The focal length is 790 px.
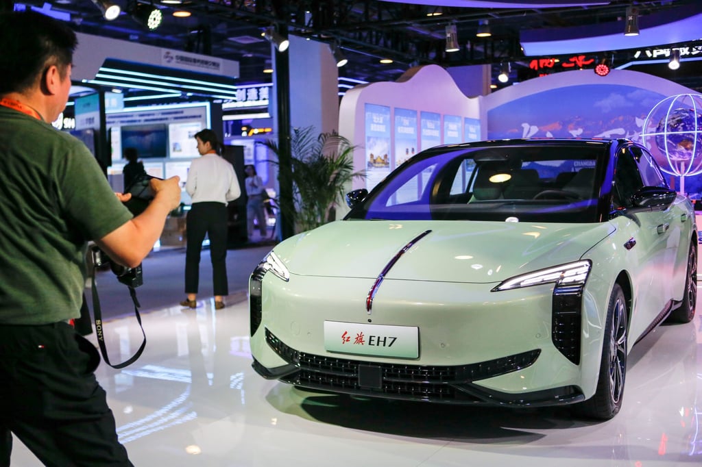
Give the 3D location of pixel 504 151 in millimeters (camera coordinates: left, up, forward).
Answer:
(-875, 468, 4496)

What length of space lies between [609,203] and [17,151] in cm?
300

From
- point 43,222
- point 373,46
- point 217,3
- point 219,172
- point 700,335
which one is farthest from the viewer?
point 373,46

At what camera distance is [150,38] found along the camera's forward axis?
19312 mm

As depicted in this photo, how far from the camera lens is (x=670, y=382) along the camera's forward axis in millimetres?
4250

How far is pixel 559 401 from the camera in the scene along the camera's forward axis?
10.4ft

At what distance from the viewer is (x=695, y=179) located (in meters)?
13.5

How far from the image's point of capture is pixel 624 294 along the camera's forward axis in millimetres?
3863

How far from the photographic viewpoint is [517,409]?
3674 mm

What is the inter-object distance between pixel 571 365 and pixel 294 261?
1.32 m

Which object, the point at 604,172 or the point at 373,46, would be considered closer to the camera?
the point at 604,172

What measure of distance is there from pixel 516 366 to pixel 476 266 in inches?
17.7

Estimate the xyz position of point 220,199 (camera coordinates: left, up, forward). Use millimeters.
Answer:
(1153, 300, 6949)

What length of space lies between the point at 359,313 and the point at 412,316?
0.23 meters

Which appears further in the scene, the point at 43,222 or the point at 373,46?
the point at 373,46

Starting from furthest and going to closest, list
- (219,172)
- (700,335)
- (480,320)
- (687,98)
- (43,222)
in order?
(687,98), (219,172), (700,335), (480,320), (43,222)

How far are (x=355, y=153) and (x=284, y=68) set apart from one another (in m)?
2.55

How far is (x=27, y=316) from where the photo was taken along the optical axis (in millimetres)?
1642

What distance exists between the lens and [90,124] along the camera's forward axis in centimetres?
1358

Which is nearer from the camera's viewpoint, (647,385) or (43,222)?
(43,222)

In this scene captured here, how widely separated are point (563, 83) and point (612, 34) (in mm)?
1297

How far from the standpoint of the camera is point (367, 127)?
11078 millimetres

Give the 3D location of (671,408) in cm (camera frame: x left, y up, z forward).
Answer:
(-155, -85, 380)
